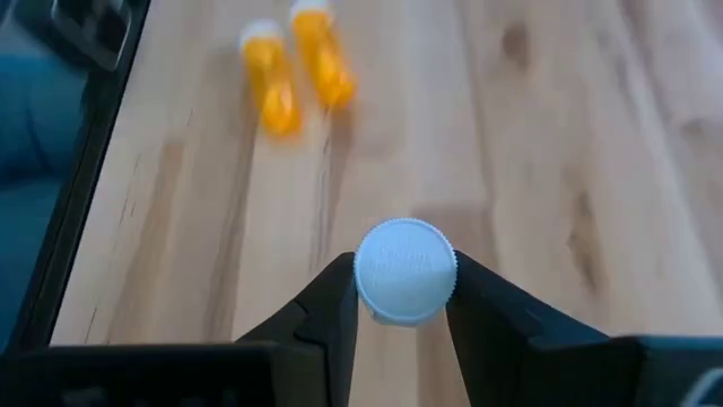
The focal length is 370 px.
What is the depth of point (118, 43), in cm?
23.1
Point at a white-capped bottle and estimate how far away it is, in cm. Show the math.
Location: (406, 269)
Edge pixels: (405, 218), (405, 325)
Size in pixels = 325 - 218 = 107 px
True size ~ 2.6 cm
Depth = focal length * true size / size in pixels = 370 * 2.6 / 107 = 9.0 cm
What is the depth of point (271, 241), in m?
0.189
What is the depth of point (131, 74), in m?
0.242
